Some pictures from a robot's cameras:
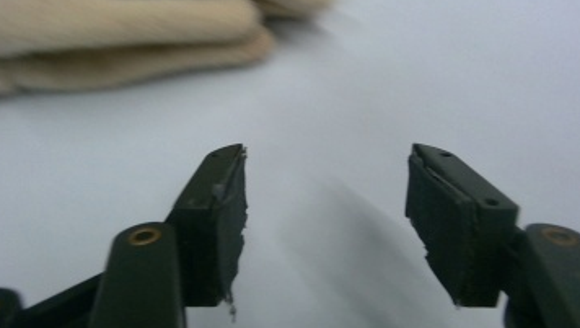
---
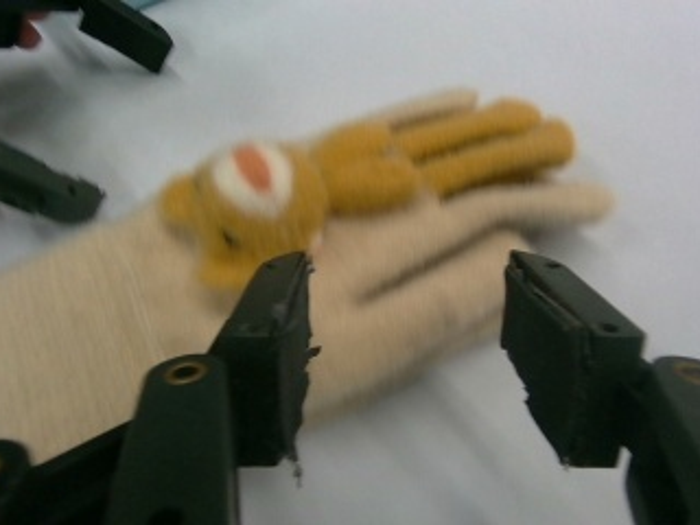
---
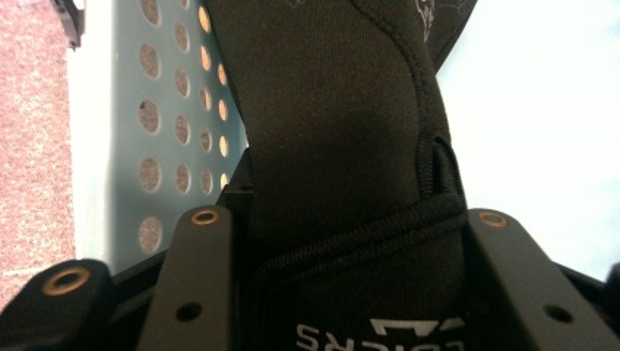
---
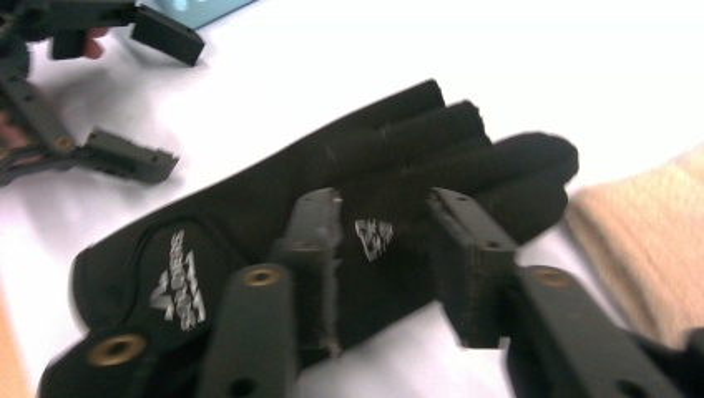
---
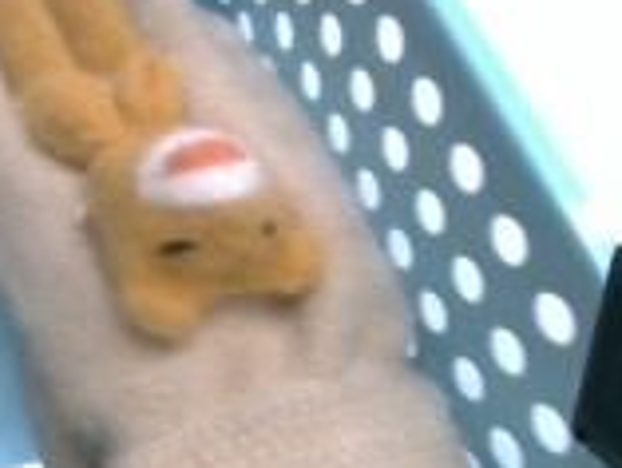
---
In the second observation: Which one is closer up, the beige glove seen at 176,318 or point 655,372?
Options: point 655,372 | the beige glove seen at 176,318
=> point 655,372
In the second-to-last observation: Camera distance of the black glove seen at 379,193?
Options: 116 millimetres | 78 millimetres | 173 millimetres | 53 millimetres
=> 173 millimetres
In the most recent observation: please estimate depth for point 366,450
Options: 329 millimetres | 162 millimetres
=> 162 millimetres
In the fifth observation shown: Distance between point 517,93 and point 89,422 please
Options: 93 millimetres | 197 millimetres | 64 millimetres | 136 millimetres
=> 93 millimetres
